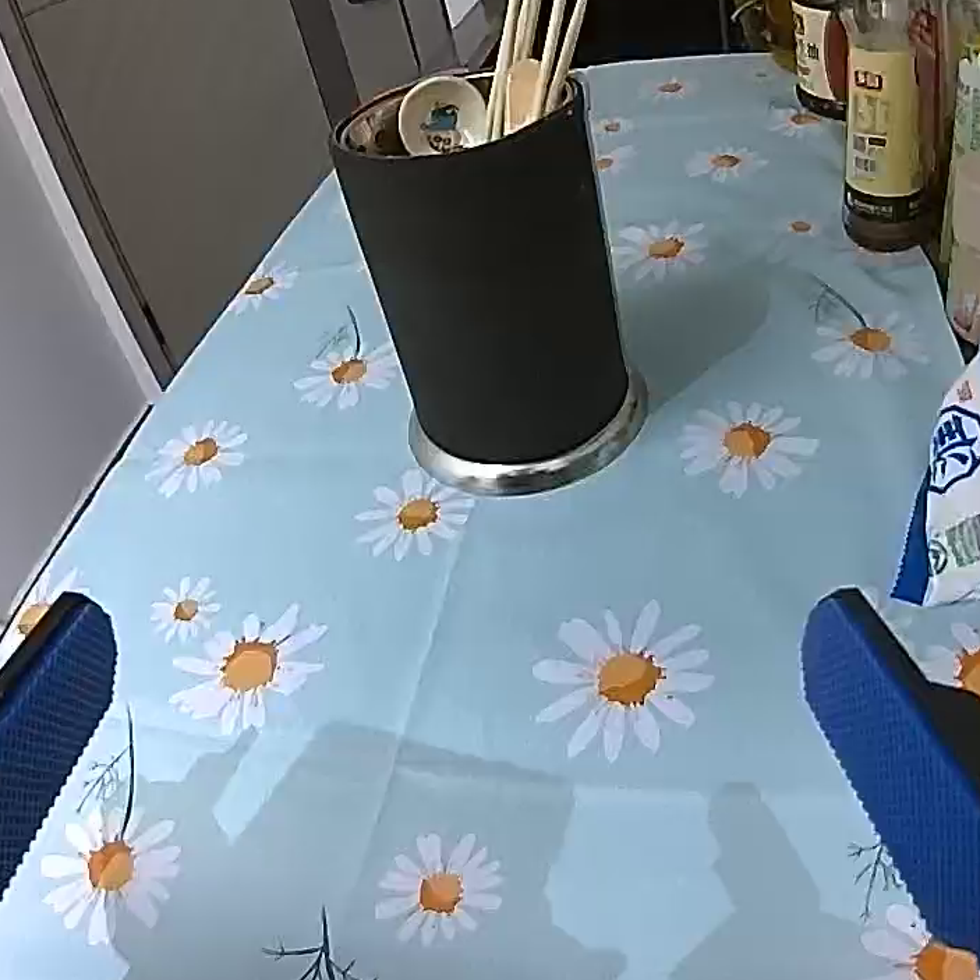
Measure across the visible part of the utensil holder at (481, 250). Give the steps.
Physical span ≈ 9.7 cm
Edge pixels: (382, 306), (607, 263)
Apparent span = √((607 - 382)² + (306 - 263)²) = 229 px
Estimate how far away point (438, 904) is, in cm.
23.9
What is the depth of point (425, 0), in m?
1.326
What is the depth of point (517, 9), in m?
0.352
